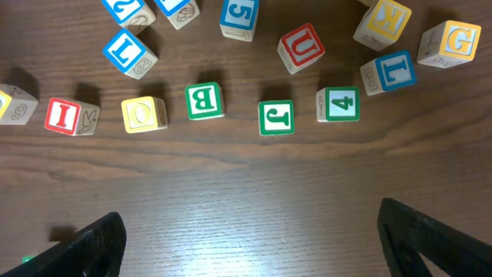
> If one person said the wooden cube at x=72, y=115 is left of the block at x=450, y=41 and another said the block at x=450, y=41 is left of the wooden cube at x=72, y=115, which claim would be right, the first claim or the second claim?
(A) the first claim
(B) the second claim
(A)
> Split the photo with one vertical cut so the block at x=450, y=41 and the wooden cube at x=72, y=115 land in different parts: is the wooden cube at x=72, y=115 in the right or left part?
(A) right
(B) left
(B)
